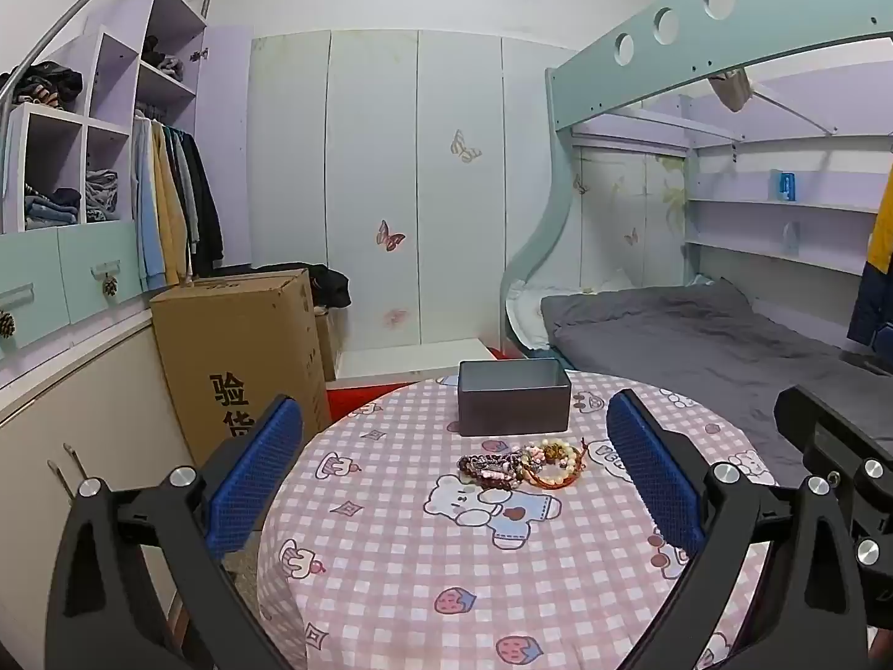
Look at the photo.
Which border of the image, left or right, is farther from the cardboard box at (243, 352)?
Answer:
Right
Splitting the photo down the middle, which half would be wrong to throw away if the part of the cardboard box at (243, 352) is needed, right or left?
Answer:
Left
